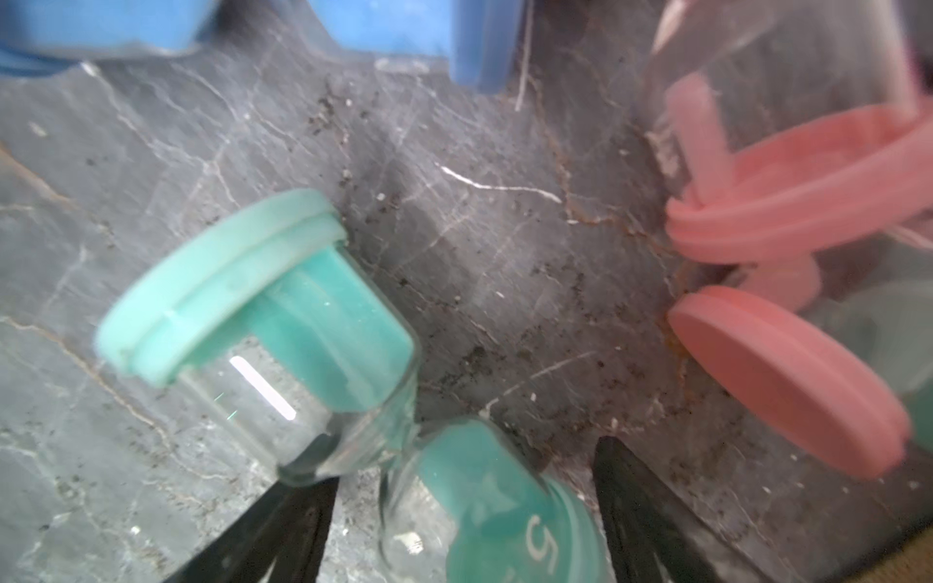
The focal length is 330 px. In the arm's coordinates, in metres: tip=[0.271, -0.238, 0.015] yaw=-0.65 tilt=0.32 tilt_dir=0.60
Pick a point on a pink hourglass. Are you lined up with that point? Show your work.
Pink hourglass: at (787, 212)
Where the gripper would land: (464, 456)
Offset right in the image ≈ 0.055 m
Offset up in the image ≈ 0.067 m
Image right, in the arm's axes = (cos(yaw), sin(yaw)) = (cos(-0.65), sin(-0.65)) = (0.796, -0.605)
Image up, in the arm's axes = (-sin(yaw), cos(yaw)) = (0.605, 0.796)
Move = offset right × image right + offset up × image up = 0.055 × (0.796, -0.605) + 0.067 × (0.605, 0.796) = (0.084, 0.020) m
Target = tip + move = (0.271, -0.238) + (0.084, 0.020) = (0.355, -0.218) m
Length of the move = √(0.084² + 0.020²) = 0.086 m
Lined up (within 0.02 m)? 0.086 ≥ 0.02, so no
